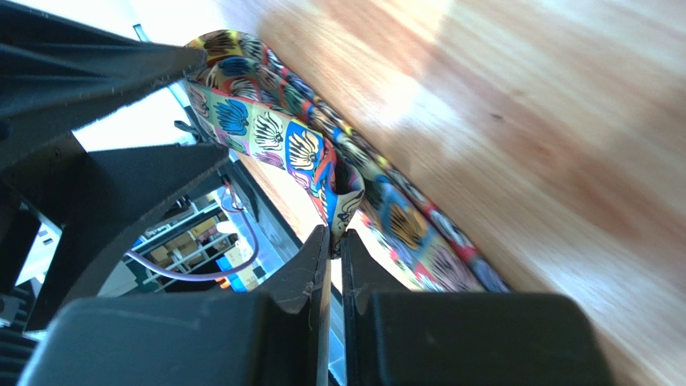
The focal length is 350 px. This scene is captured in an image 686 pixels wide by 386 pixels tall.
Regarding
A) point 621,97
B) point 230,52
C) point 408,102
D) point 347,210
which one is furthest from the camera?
point 230,52

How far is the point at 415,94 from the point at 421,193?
3.9cm

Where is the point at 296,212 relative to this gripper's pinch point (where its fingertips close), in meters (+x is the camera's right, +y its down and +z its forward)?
(-0.036, 0.000, 0.154)

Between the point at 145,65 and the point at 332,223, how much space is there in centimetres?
10.0

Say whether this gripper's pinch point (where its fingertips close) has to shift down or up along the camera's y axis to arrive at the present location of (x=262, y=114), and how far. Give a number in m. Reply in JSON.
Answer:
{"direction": "up", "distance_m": 0.052}

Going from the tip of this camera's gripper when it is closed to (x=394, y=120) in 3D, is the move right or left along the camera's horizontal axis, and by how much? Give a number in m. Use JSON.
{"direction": "right", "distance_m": 0.020}

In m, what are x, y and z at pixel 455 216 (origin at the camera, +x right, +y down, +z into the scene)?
(0.040, 0.008, 0.117)

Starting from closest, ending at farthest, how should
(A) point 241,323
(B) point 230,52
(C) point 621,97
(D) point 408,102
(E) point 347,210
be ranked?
(A) point 241,323 → (C) point 621,97 → (D) point 408,102 → (E) point 347,210 → (B) point 230,52

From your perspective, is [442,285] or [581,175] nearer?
[581,175]

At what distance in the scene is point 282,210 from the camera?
1.157ft

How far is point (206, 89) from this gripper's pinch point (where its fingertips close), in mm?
92

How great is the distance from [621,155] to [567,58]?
2.1cm

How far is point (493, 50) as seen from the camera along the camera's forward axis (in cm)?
7.5

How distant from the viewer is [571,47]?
0.062 metres

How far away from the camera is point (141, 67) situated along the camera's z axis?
0.458 ft

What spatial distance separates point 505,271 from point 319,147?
8.4cm

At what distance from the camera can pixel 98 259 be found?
0.162 m

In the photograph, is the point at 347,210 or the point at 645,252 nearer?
the point at 645,252

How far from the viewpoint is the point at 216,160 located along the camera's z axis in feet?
0.653

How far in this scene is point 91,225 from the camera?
170 mm

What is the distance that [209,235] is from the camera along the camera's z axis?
180.88 inches

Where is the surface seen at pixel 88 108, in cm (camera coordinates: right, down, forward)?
(-9.2, -3.1, 12.6)

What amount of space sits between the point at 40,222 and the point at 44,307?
44mm

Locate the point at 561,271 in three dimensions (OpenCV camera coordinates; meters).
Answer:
(0.059, 0.021, 0.091)

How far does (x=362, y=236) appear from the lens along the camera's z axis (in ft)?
0.638

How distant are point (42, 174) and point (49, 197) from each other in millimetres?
11

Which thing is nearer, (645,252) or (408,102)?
(645,252)
